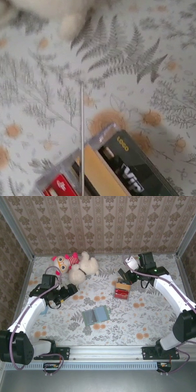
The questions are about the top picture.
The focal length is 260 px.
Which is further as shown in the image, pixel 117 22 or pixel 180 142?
pixel 117 22

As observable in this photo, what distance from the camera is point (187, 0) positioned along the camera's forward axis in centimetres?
40.1

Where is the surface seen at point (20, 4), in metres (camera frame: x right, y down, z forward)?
(-0.099, -0.118, 0.326)

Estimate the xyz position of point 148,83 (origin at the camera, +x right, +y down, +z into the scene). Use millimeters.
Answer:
(66, -19, 346)

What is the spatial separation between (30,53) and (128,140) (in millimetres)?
201

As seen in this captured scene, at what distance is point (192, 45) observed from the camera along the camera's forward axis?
370mm

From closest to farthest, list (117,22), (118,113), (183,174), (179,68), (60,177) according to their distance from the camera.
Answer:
(60,177), (183,174), (118,113), (179,68), (117,22)

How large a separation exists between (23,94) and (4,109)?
31mm

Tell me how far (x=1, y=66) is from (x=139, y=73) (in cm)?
19.1

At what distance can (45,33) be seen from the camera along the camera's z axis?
37.7 centimetres

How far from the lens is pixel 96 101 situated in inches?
13.21

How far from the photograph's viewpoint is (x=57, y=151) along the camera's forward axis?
30.9cm

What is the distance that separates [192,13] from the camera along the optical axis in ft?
1.285

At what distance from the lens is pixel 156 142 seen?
31.5 centimetres

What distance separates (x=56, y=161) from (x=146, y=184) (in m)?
0.116

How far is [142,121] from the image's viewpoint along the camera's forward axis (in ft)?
1.068

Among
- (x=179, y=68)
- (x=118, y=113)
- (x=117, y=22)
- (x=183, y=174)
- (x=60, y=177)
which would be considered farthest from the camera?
(x=117, y=22)

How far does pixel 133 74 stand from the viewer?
0.352 meters

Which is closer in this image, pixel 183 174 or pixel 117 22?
pixel 183 174

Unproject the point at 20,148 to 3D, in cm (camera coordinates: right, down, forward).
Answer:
(-9.5, 6.3, 30.9)

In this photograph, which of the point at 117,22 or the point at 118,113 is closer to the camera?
the point at 118,113

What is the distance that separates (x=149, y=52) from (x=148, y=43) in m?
0.015

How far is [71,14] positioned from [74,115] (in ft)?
0.418
